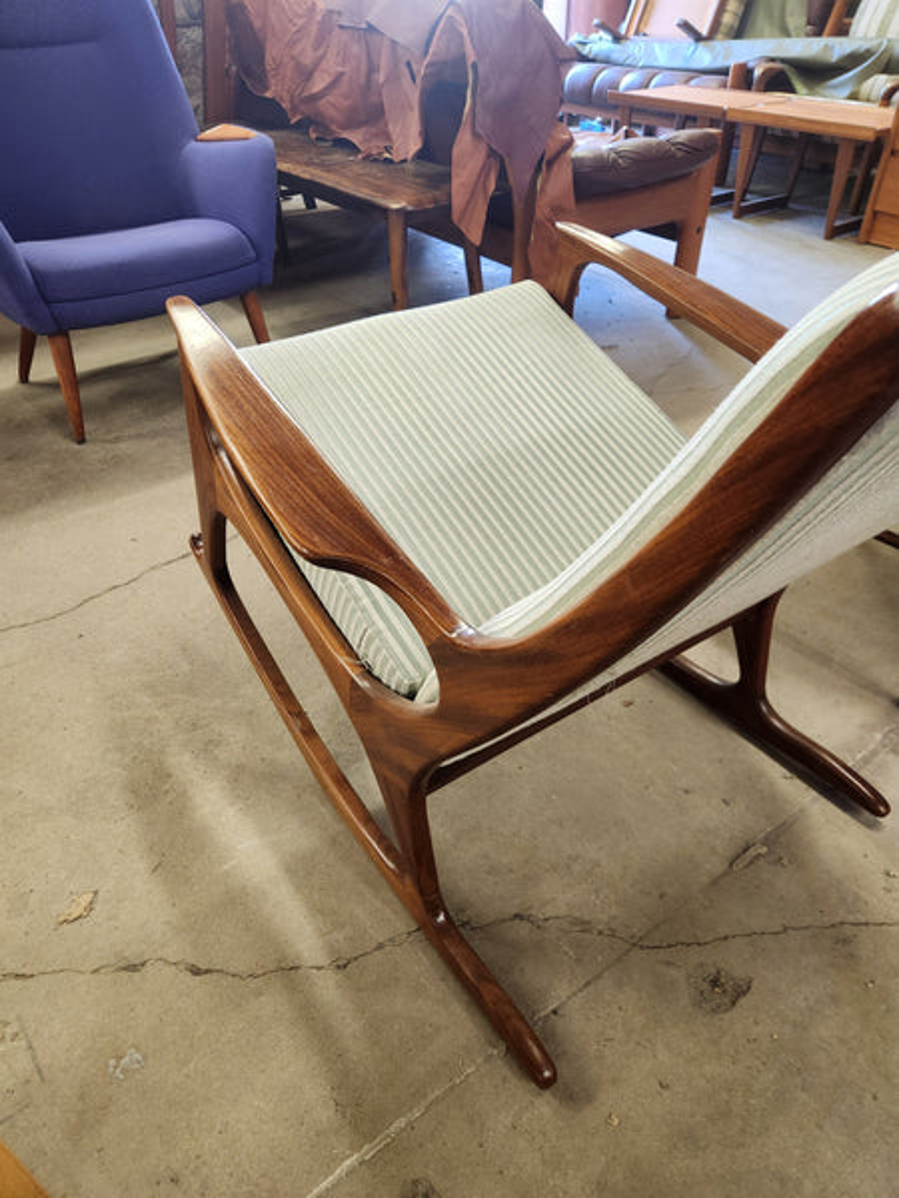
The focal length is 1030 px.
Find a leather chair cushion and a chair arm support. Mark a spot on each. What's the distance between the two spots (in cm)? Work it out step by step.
Leather chair cushion: pixel (636, 160), depth ≈ 287.0 cm
Chair arm support: pixel (298, 476), depth ≈ 105.4 cm
Offset in the image plane ≈ 129.3 cm
Depth offset = 287.0 − 105.4 = 181.6 cm
Total distance = √(offset in the image plane² + depth offset²) = √(129.3² + 181.6²) = 222.9 cm
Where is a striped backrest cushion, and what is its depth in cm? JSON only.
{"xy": [704, 454], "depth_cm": 79.3}
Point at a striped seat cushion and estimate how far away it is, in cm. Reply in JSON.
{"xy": [468, 452], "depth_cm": 146.3}
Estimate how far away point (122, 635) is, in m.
1.904
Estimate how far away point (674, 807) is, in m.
1.588
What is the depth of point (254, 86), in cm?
403.5
